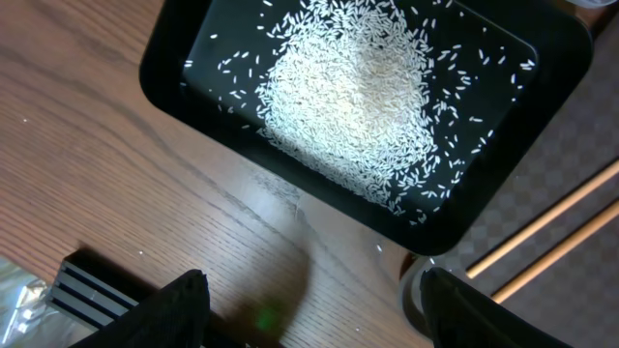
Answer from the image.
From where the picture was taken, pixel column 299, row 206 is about 28.6 cm away.
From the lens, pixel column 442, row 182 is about 26.4 cm away.
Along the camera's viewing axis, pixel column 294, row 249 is 29.6 cm out.
